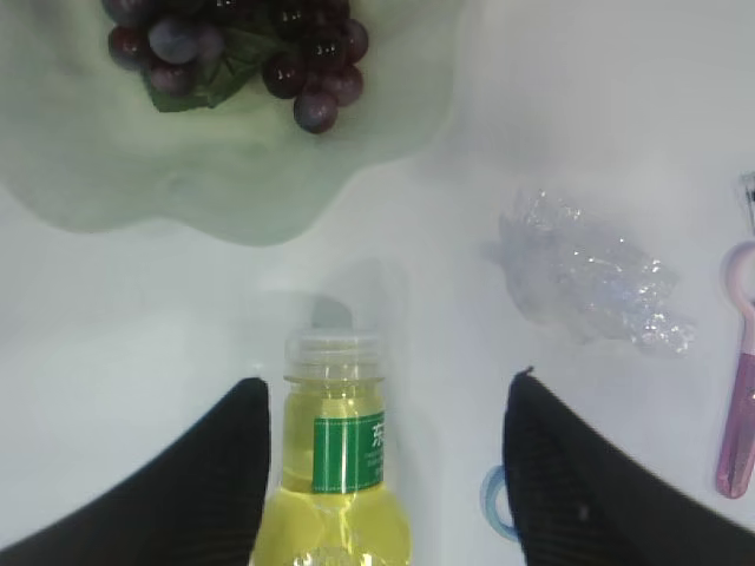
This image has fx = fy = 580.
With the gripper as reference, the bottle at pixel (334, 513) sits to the left.
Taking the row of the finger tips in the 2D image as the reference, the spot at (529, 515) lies below it.
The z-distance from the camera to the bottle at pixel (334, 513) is 20 centimeters.
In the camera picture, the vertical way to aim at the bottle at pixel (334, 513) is down.
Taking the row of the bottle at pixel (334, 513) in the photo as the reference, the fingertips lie above it.
